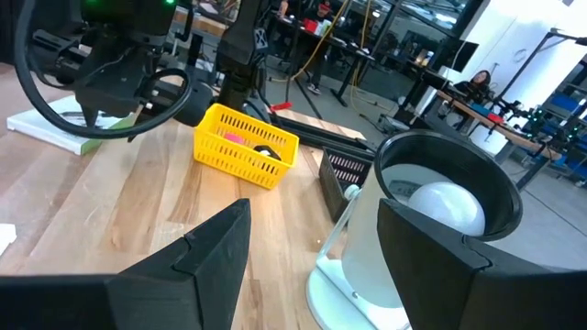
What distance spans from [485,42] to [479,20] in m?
0.306

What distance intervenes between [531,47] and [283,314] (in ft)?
16.163

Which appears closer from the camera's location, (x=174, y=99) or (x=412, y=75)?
(x=174, y=99)

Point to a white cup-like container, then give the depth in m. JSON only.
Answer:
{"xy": [365, 246], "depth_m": 0.248}

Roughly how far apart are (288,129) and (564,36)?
4.566 m

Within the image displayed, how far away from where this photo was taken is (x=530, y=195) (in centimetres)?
333.1

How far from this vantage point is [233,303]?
0.280ft

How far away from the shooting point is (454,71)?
12.393ft

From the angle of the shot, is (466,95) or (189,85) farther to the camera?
(466,95)

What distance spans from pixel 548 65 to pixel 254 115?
15.179 ft

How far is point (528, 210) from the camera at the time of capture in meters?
2.876

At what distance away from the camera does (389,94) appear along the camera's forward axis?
15.073 feet

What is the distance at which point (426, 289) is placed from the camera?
76 millimetres

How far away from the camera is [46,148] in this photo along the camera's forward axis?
336 mm

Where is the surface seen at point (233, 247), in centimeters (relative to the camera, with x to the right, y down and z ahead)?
(-1.6, 2.3, 8.2)

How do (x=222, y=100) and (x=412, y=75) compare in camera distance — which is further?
(x=412, y=75)

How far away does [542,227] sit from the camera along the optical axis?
2.615 m

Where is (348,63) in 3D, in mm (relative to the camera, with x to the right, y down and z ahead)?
(822, -1471, 4375)
